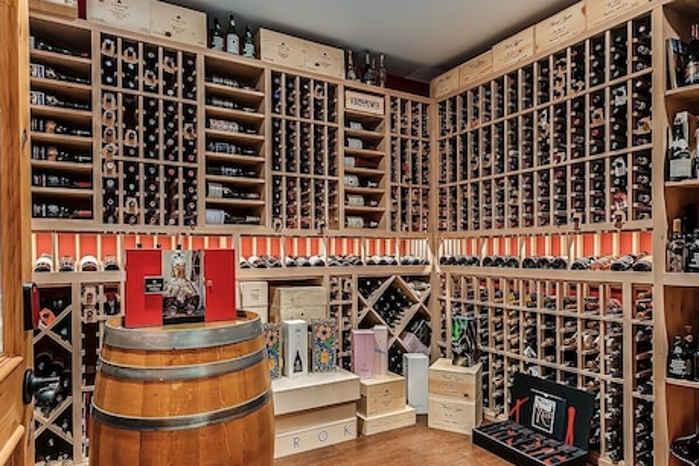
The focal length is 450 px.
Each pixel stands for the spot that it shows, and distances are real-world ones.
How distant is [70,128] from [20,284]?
2.43m

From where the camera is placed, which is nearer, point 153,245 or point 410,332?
point 153,245

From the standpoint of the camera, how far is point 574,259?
3322 millimetres

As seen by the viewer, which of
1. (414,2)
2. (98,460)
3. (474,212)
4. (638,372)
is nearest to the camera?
(98,460)

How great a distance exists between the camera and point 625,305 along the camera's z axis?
2.94 metres

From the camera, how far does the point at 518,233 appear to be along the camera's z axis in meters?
3.69

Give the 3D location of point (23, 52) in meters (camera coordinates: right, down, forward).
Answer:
(-0.91, -0.50, 1.24)

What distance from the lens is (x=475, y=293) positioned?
13.1ft

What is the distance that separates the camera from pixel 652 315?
2.81 meters

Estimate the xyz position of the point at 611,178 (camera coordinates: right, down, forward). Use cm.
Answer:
(174, -35, 311)

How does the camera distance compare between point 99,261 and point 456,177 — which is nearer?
point 99,261

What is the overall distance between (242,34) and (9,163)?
3.04 metres

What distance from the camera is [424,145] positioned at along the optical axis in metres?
4.57

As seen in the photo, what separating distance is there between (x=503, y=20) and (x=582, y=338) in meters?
2.54

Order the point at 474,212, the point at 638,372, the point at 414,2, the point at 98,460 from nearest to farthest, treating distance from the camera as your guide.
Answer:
the point at 98,460 < the point at 638,372 < the point at 414,2 < the point at 474,212

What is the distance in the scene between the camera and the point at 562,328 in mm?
3285

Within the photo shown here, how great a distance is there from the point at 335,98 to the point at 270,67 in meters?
0.64

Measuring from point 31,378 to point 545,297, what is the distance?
3260 mm

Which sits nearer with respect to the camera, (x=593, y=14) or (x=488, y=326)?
(x=593, y=14)

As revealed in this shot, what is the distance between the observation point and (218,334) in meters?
1.64

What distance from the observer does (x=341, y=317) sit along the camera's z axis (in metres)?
3.91

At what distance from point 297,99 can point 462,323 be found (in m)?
2.37

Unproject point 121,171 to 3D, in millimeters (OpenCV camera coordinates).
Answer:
(-1595, -426, 3107)
